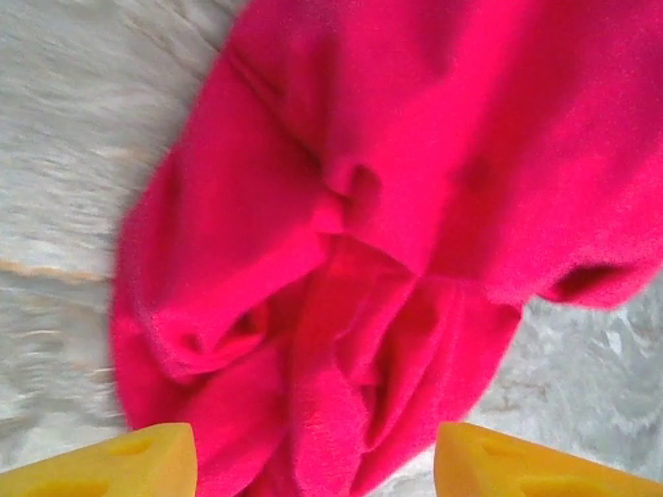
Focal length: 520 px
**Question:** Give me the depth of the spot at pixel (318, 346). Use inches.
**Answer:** Its depth is about 8.0 in.

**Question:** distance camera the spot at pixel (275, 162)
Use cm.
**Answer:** It's 19.3 cm away.

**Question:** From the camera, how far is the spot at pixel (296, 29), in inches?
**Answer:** Its depth is about 7.3 in.

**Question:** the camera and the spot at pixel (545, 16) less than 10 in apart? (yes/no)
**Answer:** yes

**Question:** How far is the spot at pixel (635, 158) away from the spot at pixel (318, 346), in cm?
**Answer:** The distance is about 12.5 cm.

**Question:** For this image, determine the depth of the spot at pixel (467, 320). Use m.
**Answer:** That's 0.292 m.

